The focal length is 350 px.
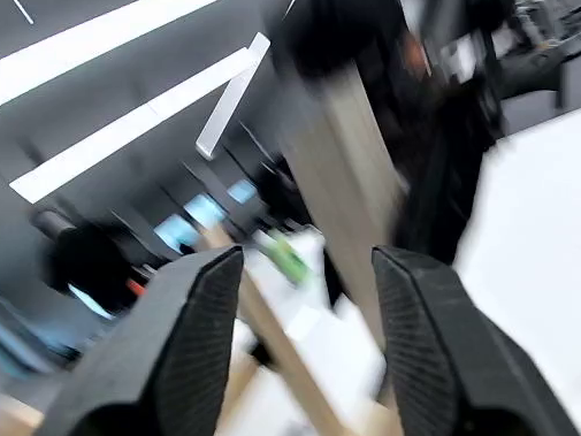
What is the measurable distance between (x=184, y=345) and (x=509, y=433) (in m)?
0.053

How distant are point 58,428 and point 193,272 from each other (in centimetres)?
3.4

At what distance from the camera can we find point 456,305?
0.066m

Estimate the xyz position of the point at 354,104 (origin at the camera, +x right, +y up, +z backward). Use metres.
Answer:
(0.025, 0.044, -0.136)

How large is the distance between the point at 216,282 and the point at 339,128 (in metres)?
0.084

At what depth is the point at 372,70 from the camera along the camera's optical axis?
13.9cm

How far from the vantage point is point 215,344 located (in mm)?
73

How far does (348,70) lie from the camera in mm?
136

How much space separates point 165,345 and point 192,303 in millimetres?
10

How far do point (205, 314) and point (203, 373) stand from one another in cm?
1.1

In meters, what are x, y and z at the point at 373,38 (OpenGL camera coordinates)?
(0.032, 0.069, -0.136)

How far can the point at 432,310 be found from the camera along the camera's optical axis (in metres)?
0.067

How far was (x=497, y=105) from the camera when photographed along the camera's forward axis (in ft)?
0.481

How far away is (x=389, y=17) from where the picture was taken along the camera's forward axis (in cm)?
13.9

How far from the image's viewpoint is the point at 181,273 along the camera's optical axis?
0.073 metres

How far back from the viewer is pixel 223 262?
0.081 metres

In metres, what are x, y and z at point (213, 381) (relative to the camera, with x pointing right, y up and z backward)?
(-0.016, -0.034, -0.072)
